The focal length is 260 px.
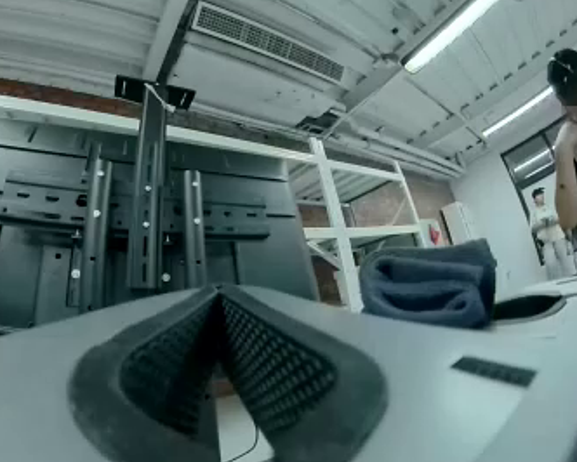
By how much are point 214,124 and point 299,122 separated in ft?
2.489

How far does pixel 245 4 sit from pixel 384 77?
1371 millimetres

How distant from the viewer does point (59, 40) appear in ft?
3.461

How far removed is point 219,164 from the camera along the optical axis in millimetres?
815

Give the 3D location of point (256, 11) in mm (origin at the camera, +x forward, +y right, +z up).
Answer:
(1341, -134, 1431)

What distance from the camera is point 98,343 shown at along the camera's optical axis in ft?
0.202

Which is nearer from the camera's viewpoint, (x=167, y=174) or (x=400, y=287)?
(x=400, y=287)

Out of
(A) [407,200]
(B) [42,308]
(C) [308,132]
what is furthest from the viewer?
(C) [308,132]

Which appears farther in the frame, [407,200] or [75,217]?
[407,200]

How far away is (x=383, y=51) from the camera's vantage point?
173.1 centimetres

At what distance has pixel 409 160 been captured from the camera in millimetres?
3361

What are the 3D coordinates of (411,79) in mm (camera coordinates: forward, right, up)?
(2360, 1318, 1425)

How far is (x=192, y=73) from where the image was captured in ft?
4.652

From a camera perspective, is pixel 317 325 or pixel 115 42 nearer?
pixel 317 325

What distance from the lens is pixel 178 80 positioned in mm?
1437

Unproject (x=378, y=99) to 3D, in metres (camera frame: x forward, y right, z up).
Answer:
(2.546, 0.992, 1.295)

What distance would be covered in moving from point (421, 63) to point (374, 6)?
1.778 feet

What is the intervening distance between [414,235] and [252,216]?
1737mm

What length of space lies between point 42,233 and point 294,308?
2.106 ft

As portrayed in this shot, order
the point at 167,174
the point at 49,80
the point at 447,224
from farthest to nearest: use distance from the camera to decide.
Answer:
the point at 447,224 → the point at 49,80 → the point at 167,174

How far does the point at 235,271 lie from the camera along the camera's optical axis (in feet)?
2.358

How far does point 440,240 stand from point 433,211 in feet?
6.482

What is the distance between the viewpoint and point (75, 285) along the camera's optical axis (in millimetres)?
446
